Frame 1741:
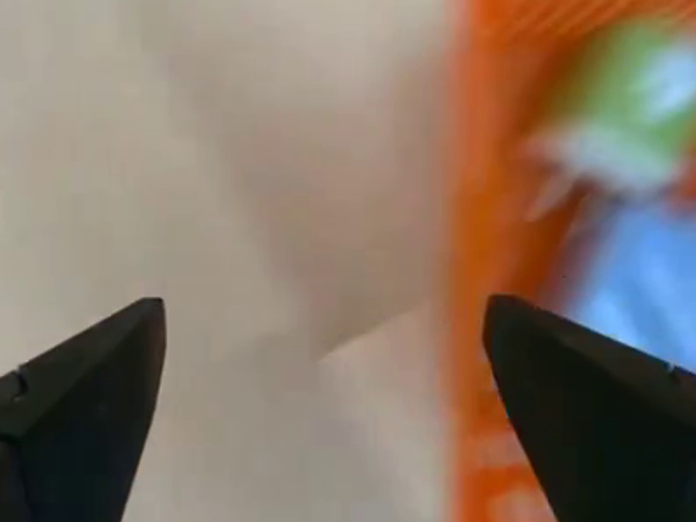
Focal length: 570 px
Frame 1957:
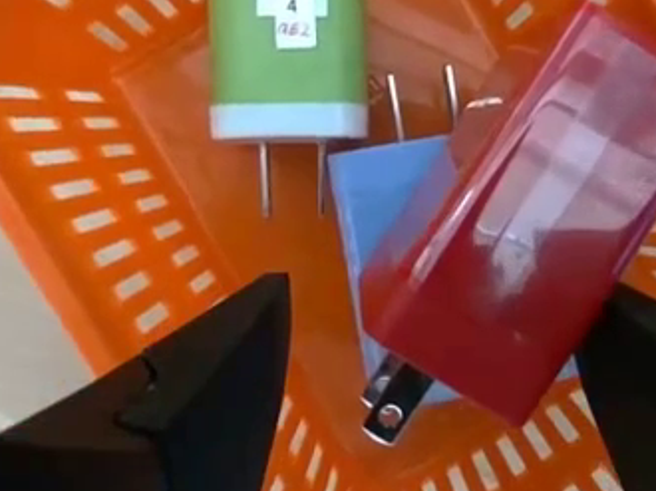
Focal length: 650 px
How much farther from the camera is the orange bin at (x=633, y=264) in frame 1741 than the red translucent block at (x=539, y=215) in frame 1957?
66 mm
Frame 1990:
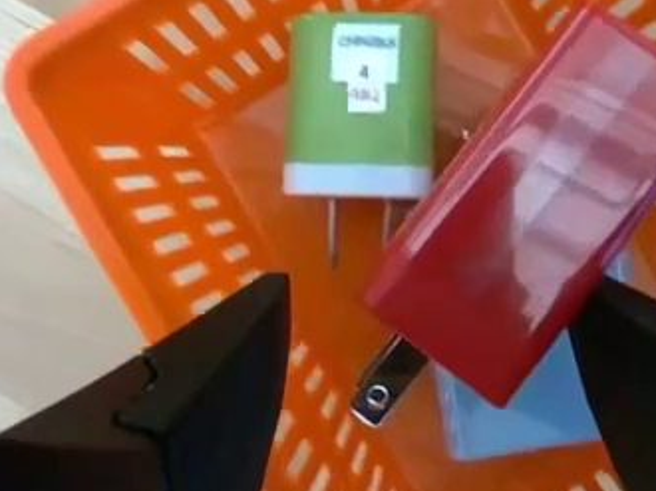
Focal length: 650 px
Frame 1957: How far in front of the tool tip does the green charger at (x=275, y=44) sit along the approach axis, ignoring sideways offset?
30 mm
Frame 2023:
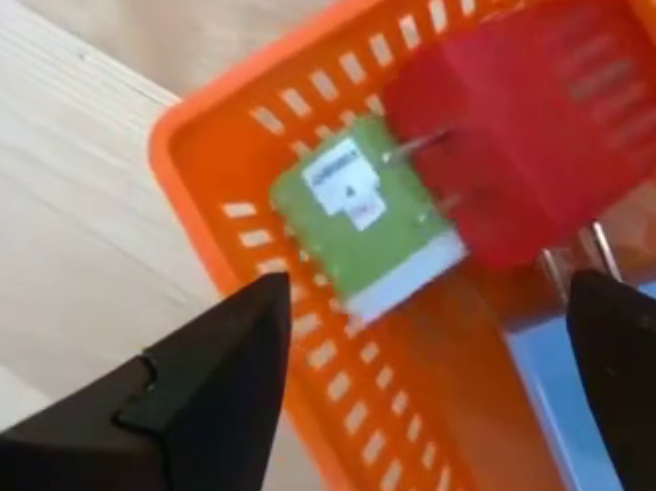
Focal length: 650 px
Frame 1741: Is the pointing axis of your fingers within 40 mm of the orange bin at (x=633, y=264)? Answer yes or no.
No
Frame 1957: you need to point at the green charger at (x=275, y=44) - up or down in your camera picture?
Up
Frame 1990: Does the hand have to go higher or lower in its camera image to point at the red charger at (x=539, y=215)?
Up
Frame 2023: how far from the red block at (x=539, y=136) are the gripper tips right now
42 mm
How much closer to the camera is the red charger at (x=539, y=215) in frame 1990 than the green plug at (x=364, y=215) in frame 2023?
48 mm
